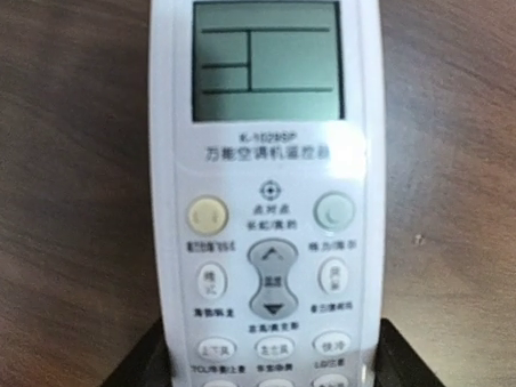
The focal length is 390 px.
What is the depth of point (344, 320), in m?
0.07
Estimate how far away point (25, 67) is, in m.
0.10
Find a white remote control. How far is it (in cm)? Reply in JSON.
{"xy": [266, 65], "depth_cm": 7.3}
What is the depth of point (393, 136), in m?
0.10
